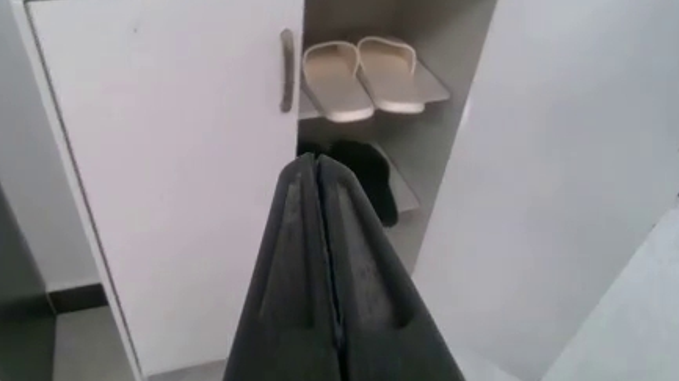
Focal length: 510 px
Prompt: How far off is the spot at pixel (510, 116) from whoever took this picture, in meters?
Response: Depth: 0.729 meters.

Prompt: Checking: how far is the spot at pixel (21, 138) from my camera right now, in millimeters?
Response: I'd say 843 millimeters.

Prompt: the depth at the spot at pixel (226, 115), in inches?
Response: Looks like 23.4 inches.

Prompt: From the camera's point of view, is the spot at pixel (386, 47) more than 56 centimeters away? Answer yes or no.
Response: Yes

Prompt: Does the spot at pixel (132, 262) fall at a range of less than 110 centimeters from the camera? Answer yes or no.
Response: Yes

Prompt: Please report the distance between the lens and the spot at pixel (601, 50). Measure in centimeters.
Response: Looks like 62.0 centimeters.

